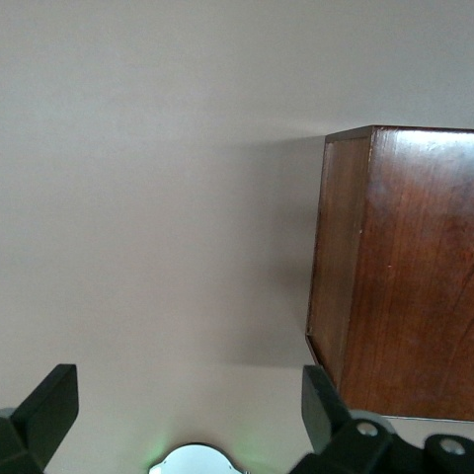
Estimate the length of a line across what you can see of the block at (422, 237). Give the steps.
Actual size ≈ 33.7 cm
Edges: (414, 416), (427, 129)
Apparent size = √((427 − 414)² + (416 − 129)²) = 287 px
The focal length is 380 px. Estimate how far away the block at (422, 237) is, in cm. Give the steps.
Distance = focal length × actual size ÷ apparent size = 380 × 33.7 ÷ 287 = 44.6 cm
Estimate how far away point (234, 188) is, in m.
0.626
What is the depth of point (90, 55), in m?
0.594
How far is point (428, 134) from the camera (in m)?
0.395
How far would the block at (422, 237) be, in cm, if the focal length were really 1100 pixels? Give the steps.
Distance = focal length × actual size ÷ apparent size = 1100 × 33.7 ÷ 287 = 129.2 cm
